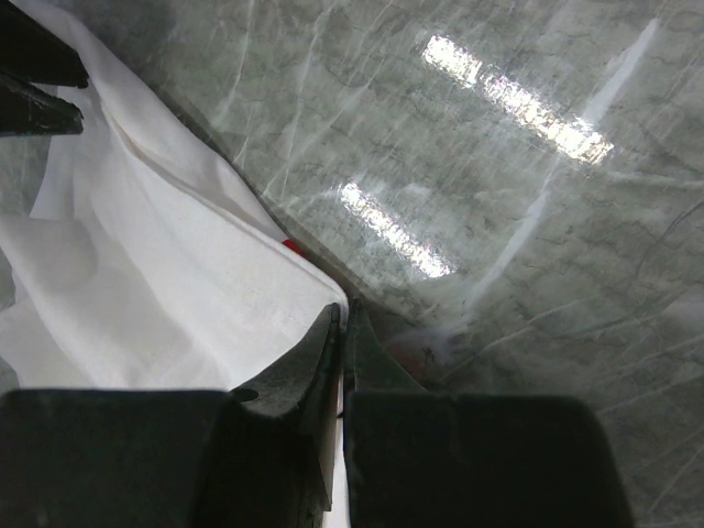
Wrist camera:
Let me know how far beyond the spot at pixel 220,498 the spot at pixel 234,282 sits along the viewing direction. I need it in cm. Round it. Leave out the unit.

13

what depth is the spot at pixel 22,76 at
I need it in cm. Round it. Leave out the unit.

19

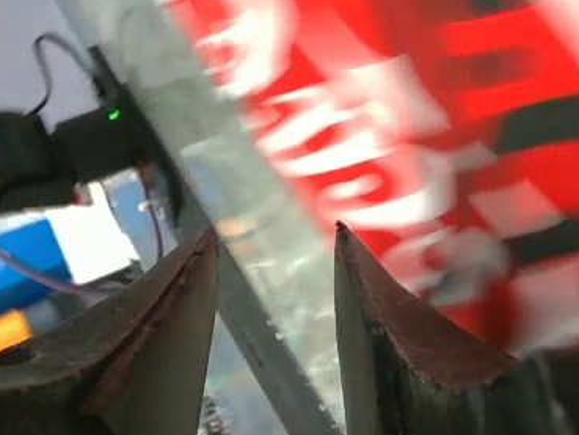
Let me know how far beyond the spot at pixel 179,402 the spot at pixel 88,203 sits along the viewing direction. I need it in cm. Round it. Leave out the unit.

44

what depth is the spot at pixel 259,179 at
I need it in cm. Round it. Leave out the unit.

31

